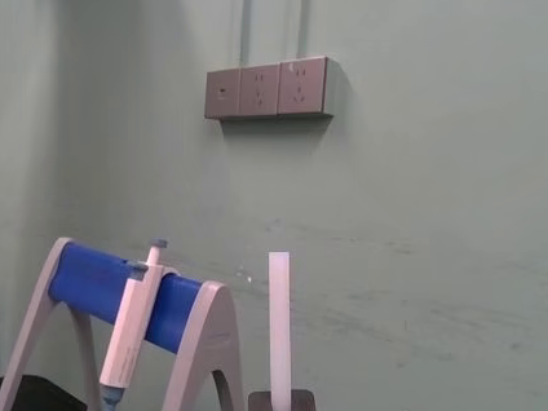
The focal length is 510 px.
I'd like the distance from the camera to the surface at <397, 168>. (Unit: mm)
746 mm

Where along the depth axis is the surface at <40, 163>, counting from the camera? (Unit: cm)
140.5 cm

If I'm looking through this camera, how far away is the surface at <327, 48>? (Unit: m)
0.825 m

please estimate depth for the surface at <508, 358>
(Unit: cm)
64.4 cm

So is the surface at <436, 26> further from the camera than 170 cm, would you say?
no

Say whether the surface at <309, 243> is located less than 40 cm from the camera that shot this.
no

